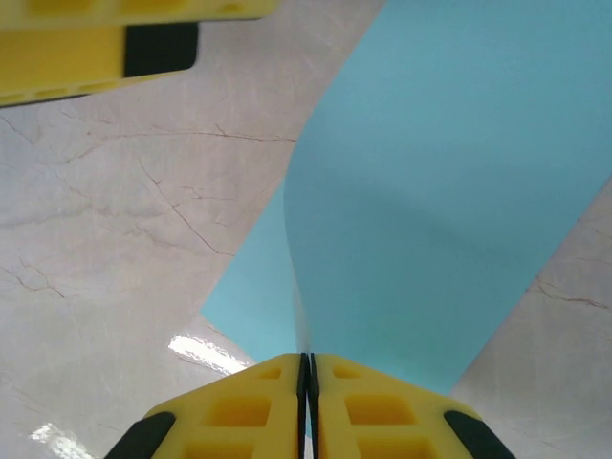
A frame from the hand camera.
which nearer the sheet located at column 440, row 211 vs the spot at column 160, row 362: The sheet located at column 440, row 211
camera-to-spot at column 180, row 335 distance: 16.5 centimeters
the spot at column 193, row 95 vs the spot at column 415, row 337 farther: The spot at column 193, row 95
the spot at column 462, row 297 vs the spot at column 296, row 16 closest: The spot at column 462, row 297
